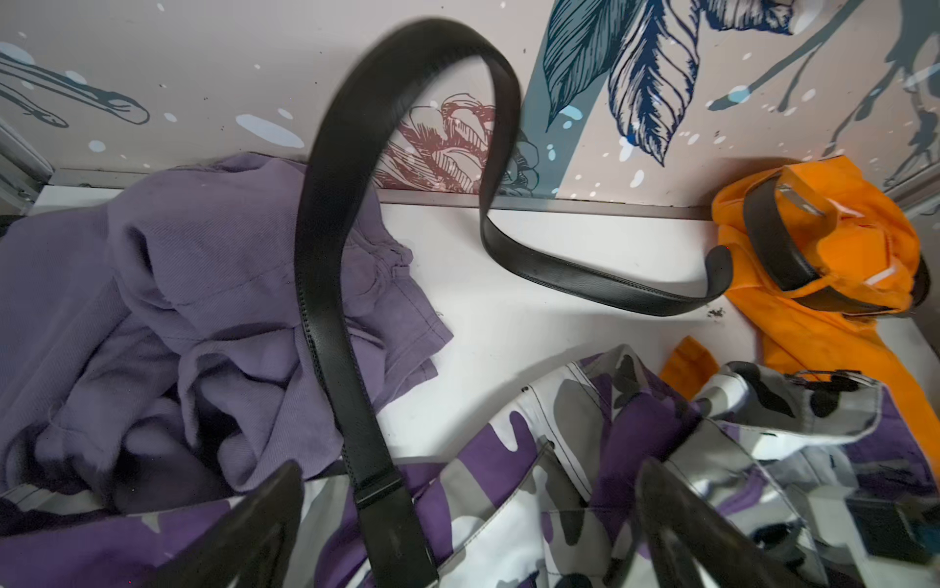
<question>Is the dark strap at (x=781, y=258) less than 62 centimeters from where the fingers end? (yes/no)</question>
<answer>Yes.</answer>
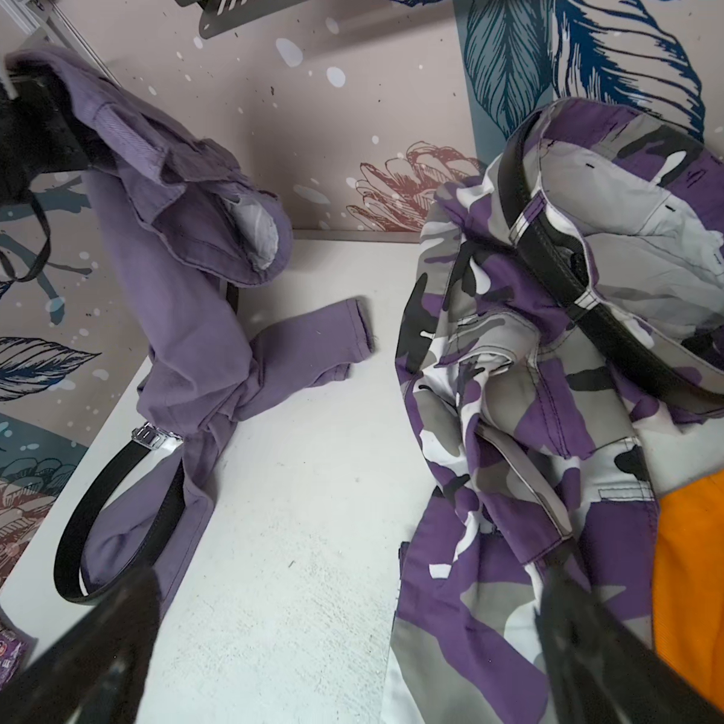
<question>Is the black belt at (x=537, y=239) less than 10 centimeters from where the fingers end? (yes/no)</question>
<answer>No.</answer>
